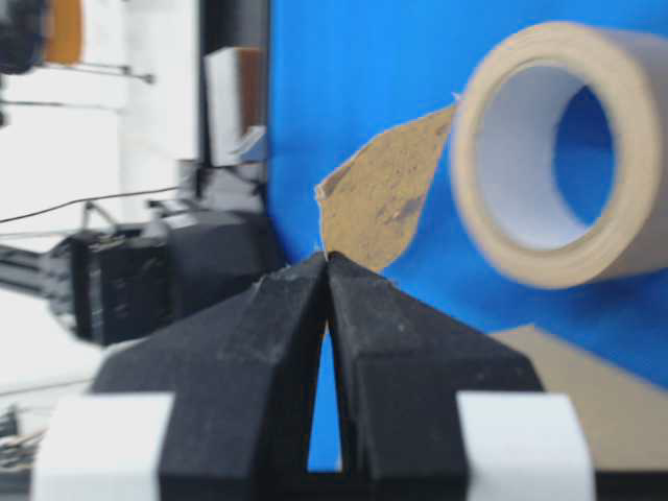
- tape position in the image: (484, 167)
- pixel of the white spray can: White spray can not visible.
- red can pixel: Can't see any red can.
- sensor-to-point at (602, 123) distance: 26.1 centimeters.
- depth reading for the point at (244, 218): 55.0 centimeters.
